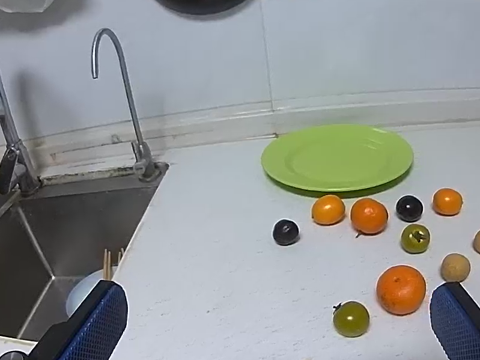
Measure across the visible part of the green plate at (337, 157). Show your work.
Real size ≈ 21.5 cm
Edges: (261, 158), (413, 158)
Size in the image = 413 − 261 = 152 px
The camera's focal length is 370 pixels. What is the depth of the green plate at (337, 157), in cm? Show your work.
Distance = focal length × real size ÷ size in the image = 370 × 21.5 ÷ 152 = 52.3 cm
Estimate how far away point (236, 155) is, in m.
0.598
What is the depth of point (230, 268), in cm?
35.7
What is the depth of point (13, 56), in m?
0.571
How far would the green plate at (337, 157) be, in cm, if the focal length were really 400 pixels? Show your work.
Distance = focal length × real size ÷ size in the image = 400 × 21.5 ÷ 152 = 56.6 cm
